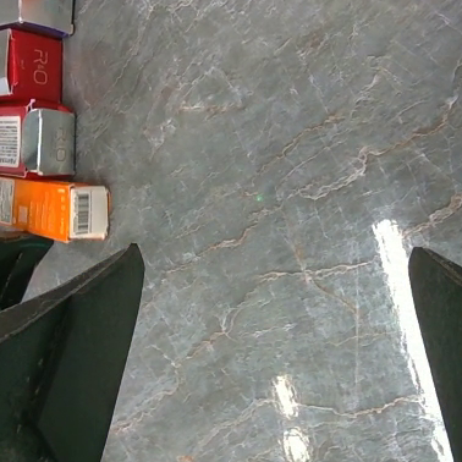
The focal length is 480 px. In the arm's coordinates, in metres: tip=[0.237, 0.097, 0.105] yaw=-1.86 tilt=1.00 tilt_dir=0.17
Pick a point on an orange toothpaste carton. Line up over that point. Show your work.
Orange toothpaste carton: at (59, 210)
Where the gripper would land: (389, 234)
Error right in the image ≈ -0.219 m
Error up in the image ≈ 0.008 m
Image right, in the arm's axes = (cos(yaw), sin(yaw)) = (cos(-1.86), sin(-1.86)) = (-0.285, -0.958)
Image up, in the arm's axes = (-sin(yaw), cos(yaw)) = (0.958, -0.285)
Move = error right × image right + error up × image up = -0.219 × (-0.285, -0.958) + 0.008 × (0.958, -0.285) = (0.070, 0.208) m
New position = tip + move = (0.237, 0.097) + (0.070, 0.208) = (0.307, 0.305) m
Length of the move = √(0.070² + 0.208²) = 0.219 m
Lined up to begin with (within 0.02 m)? 0.219 ≥ 0.02, so no
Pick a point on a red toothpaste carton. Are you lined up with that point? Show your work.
Red toothpaste carton: at (7, 139)
Where the gripper would land: (389, 234)
Error right in the image ≈ -0.271 m
Error up in the image ≈ 0.058 m
Image right, in the arm's axes = (cos(yaw), sin(yaw)) = (cos(-1.86), sin(-1.86)) = (-0.285, -0.958)
Image up, in the arm's axes = (-sin(yaw), cos(yaw)) = (0.958, -0.285)
Move = error right × image right + error up × image up = -0.271 × (-0.285, -0.958) + 0.058 × (0.958, -0.285) = (0.133, 0.243) m
New position = tip + move = (0.237, 0.097) + (0.133, 0.243) = (0.370, 0.340) m
Length of the move = √(0.133² + 0.243²) = 0.277 m
Lined up (within 0.02 m)? 0.277 ≥ 0.02, so no
